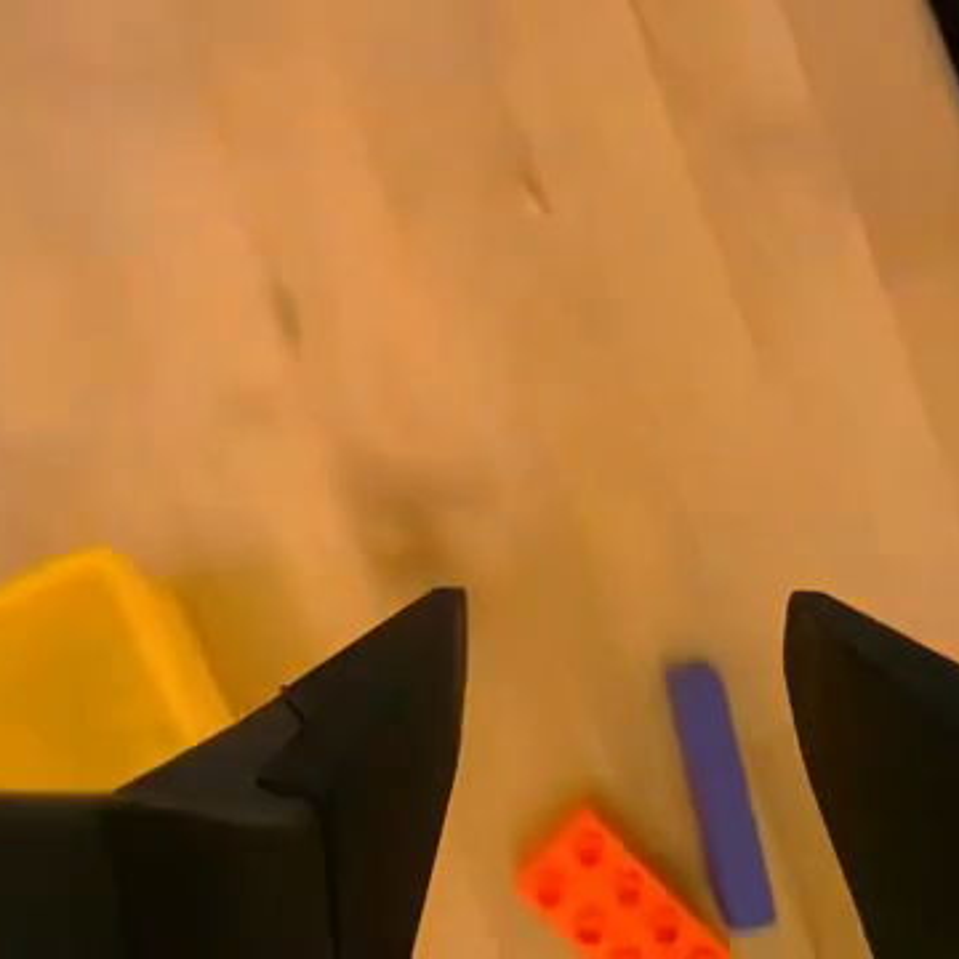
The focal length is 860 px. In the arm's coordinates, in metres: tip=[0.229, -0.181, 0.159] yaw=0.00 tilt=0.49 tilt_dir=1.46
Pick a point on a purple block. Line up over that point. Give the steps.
Purple block: pixel (717, 789)
Spot straight below the gripper: (549, 621)
Gap right in the image ≈ 0.049 m
Gap up in the image ≈ -0.050 m
Image right, in the arm's axes = (cos(yaw), sin(yaw)) = (cos(0.00), sin(0.00)) = (1.000, 0.000)
Image up, in the arm's axes = (-sin(yaw), cos(yaw)) = (0.000, 1.000)
Move = gap right * image right + gap up * image up = 0.049 * (1.000, 0.000) + (-0.050) * (0.000, 1.000) = (0.049, -0.050) m
New position = tip + move = (0.229, -0.181) + (0.049, -0.050) = (0.278, -0.231) m
Length of the move = sqrt(0.049^2 + (-0.050)^2) = 0.070 m
Lined up already (within 0.02 m)? 0.070 >= 0.02, so no
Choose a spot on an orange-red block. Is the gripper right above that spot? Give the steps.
Orange-red block: pixel (619, 893)
Spot straight below the gripper: (549, 621)
Gap right in the image ≈ 0.020 m
Gap up in the image ≈ -0.080 m
Image right, in the arm's axes = (cos(yaw), sin(yaw)) = (cos(0.00), sin(0.00)) = (1.000, 0.000)
Image up, in the arm's axes = (-sin(yaw), cos(yaw)) = (0.000, 1.000)
Move = gap right * image right + gap up * image up = 0.020 * (1.000, 0.000) + (-0.080) * (0.000, 1.000) = (0.020, -0.080) m
New position = tip + move = (0.229, -0.181) + (0.020, -0.080) = (0.249, -0.261) m
Length of the move = sqrt(0.020^2 + (-0.080)^2) = 0.082 m
Lined up (within 0.02 m)? 0.082 >= 0.02, so no
